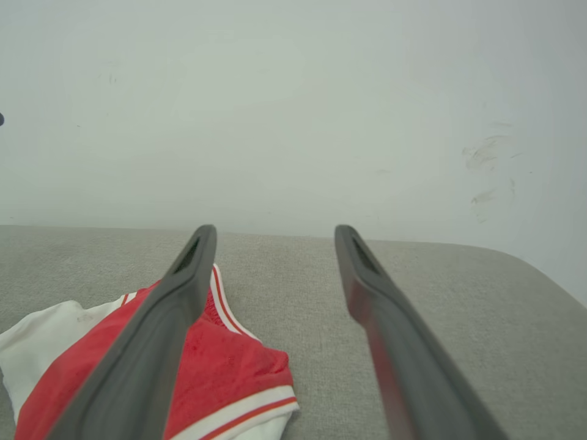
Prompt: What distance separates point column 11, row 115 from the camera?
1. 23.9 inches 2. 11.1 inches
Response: 1. 23.9 inches

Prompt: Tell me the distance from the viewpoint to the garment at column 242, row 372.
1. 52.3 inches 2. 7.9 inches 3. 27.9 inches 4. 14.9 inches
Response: 2. 7.9 inches

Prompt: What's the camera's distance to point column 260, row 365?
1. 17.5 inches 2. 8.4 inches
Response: 2. 8.4 inches

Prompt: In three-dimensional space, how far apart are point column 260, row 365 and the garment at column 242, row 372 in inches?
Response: 0.6 inches

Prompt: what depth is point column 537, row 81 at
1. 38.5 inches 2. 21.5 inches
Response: 2. 21.5 inches

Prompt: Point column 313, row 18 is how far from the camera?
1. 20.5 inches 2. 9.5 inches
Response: 1. 20.5 inches

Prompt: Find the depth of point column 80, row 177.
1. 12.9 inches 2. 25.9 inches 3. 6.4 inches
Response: 2. 25.9 inches

